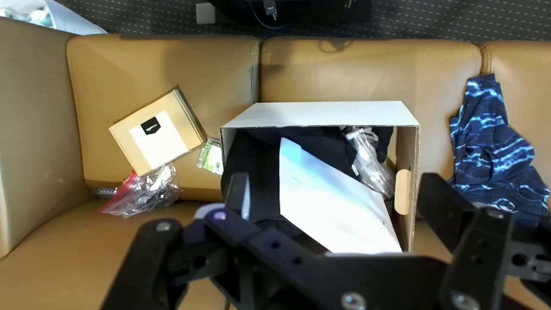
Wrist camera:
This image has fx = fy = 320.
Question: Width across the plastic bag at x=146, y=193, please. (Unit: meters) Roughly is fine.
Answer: 0.13 m

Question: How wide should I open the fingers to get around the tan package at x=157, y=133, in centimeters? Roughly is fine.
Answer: 17 cm

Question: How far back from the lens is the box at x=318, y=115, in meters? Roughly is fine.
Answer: 0.70 m

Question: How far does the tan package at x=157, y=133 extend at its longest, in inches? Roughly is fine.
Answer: 9 in

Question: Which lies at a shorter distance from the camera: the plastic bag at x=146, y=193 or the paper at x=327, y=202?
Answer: the paper

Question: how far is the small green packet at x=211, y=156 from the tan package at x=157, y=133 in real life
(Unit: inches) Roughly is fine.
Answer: 6 in

